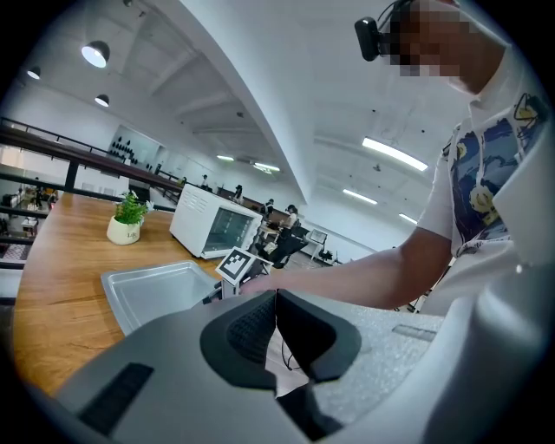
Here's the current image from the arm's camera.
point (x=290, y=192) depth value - 17.9 feet
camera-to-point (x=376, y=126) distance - 6.2 feet
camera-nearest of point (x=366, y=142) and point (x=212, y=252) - point (x=212, y=252)
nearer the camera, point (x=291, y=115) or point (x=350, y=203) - point (x=291, y=115)
